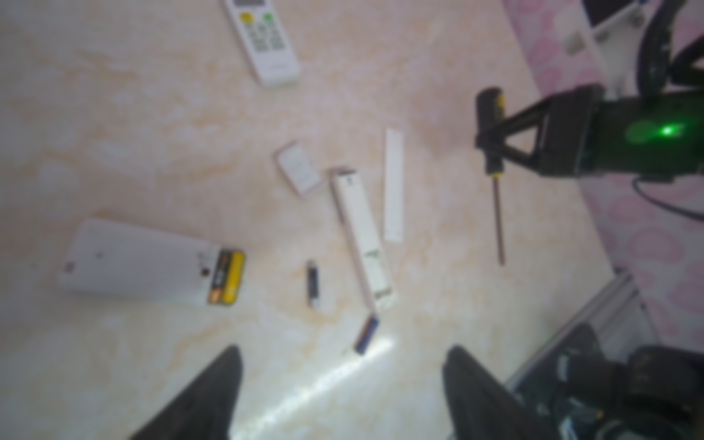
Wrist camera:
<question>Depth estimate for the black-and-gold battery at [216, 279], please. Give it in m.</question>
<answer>Approx. 0.226 metres.</answer>
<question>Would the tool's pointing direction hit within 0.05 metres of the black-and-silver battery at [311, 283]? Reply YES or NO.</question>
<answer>NO.</answer>
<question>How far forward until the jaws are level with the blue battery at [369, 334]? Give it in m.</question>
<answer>Approx. 0.127 metres.</answer>
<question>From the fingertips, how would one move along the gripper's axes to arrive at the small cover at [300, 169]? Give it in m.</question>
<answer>0.045 metres left, 0.007 metres up, 0.222 metres forward.</answer>
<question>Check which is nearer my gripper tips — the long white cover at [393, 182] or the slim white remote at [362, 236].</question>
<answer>The slim white remote.</answer>
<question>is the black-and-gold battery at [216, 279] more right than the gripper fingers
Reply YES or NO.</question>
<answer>NO.</answer>
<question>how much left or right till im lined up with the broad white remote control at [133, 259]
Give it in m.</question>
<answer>0.176 metres left.</answer>
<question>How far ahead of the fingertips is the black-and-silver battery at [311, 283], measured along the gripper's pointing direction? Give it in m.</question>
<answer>Approx. 0.144 metres.</answer>
